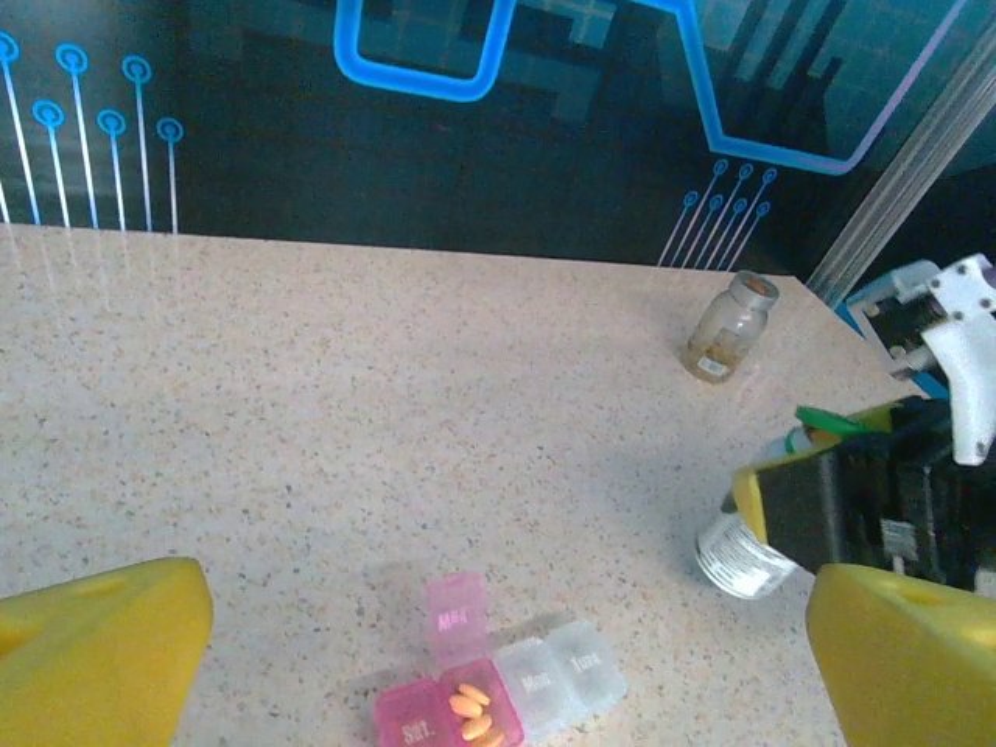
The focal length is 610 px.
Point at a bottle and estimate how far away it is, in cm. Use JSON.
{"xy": [735, 319], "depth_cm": 51.5}
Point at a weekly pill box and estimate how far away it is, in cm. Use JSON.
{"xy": [545, 685], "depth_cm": 27.5}
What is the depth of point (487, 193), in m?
0.569
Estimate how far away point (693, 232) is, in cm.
69.2
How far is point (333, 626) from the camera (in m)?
0.292
